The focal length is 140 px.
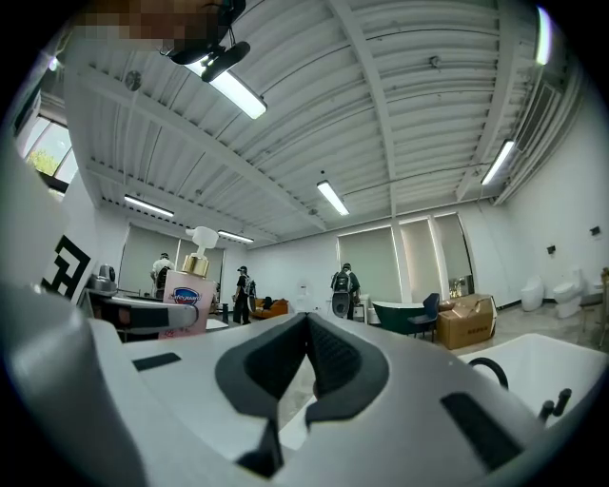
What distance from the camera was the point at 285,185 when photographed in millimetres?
2619

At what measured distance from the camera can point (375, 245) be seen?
385.1cm

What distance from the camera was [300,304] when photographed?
4179 mm

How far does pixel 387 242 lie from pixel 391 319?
6.691ft

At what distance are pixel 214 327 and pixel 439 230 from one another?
15.703ft

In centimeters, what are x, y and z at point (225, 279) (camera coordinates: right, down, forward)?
(-316.8, 141.9, 510.6)

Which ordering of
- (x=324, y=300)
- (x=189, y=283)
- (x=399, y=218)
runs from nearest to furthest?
1. (x=189, y=283)
2. (x=399, y=218)
3. (x=324, y=300)

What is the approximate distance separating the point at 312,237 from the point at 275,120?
372.9 centimetres

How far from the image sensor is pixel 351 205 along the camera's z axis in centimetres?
345.1

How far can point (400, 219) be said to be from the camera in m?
3.571

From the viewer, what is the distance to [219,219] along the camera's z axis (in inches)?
137.77

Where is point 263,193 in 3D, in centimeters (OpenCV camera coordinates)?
(-92.5, -103.6, 286.7)

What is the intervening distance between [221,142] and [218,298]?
5.228 m

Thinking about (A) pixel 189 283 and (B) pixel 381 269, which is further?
(B) pixel 381 269

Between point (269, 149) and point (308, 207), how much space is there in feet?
5.979

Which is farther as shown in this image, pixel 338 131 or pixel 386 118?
pixel 338 131

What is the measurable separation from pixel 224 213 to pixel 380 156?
379.9cm

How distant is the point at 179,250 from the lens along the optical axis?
4094 mm

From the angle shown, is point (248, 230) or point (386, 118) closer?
point (386, 118)

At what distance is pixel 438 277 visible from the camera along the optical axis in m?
2.821

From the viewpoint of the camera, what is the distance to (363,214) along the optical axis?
12.638ft

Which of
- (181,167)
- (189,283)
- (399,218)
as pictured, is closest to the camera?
(189,283)

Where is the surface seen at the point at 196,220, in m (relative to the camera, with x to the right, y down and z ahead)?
(-3.407, -0.699, 3.775)
